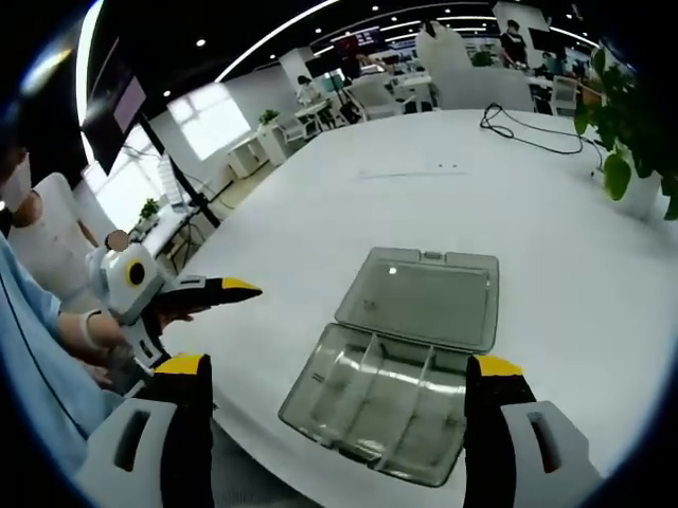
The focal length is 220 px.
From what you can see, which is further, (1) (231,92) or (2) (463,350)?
(1) (231,92)

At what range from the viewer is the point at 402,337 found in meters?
0.193

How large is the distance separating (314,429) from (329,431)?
0.062 feet

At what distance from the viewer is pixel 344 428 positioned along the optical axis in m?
0.181

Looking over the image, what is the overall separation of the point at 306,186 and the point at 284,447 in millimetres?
608

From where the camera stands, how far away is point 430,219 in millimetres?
336

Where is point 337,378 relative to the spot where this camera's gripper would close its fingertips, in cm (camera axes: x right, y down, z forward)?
(-0.6, 6.9, 9.9)

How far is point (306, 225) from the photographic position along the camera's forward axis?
46.4cm

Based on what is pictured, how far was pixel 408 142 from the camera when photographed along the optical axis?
59.3 cm

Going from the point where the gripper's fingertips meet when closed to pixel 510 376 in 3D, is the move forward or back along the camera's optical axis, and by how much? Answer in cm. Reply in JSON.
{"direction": "back", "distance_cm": 5.9}

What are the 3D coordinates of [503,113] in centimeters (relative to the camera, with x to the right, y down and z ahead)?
(64.1, -57.4, 55.5)

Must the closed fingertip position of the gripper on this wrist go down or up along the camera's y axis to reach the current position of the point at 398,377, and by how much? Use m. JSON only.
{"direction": "down", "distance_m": 0.057}

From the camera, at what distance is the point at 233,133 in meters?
4.096

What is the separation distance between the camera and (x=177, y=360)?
0.243ft

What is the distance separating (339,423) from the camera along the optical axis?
18.6 cm

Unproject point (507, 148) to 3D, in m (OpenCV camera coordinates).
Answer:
(0.423, -0.281, 0.393)

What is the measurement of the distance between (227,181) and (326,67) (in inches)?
123.24

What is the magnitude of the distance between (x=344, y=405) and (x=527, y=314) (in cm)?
22.2

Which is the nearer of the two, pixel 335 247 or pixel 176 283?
pixel 176 283

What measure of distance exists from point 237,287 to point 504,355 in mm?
299

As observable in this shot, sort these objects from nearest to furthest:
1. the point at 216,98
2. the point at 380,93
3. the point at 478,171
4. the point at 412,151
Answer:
the point at 478,171
the point at 412,151
the point at 380,93
the point at 216,98

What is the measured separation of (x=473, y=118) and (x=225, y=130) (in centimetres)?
509.1

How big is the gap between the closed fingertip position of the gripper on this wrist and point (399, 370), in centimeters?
11.1

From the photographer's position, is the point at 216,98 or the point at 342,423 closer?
the point at 342,423

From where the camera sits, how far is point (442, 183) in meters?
0.390

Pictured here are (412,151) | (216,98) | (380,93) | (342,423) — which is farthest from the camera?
(216,98)

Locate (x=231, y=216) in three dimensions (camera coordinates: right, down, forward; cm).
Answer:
(-38.5, -15.7, 72.5)
